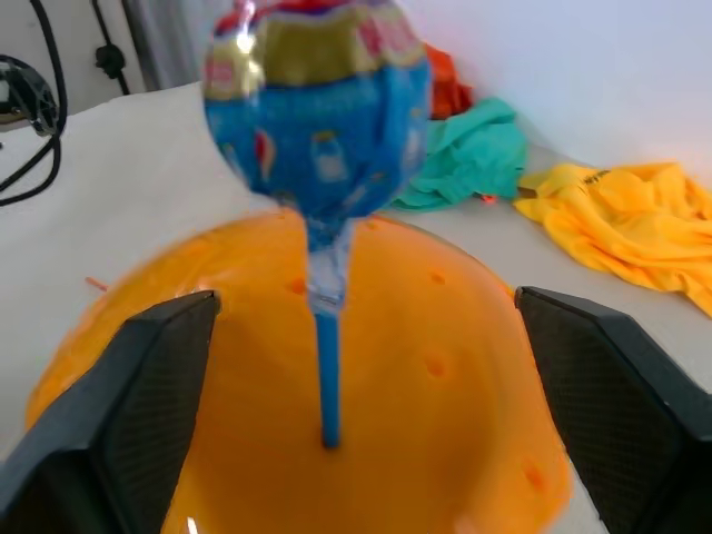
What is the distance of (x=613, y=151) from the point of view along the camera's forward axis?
0.571 metres

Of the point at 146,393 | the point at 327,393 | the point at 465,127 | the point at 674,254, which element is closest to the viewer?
the point at 146,393

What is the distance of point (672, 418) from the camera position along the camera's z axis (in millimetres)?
58

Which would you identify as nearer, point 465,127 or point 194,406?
point 194,406

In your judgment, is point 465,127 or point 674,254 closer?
point 674,254

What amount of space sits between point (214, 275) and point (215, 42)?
0.075 m

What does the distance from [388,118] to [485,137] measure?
1.691 feet

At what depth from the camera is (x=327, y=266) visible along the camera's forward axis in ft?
0.250

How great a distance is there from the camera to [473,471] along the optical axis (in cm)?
9.7

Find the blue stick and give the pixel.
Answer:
(326,378)

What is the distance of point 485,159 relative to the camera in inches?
20.24

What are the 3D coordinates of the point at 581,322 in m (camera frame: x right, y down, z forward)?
(0.041, 0.010, 0.076)

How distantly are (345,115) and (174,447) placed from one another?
2.39 inches

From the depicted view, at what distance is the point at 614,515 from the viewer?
0.069 meters

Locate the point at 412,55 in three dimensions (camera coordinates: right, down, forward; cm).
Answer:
(0.9, -3.0, 6.2)

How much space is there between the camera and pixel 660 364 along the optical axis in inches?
2.56

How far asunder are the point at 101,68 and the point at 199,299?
3.903ft

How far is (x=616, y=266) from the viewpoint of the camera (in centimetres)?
44.1
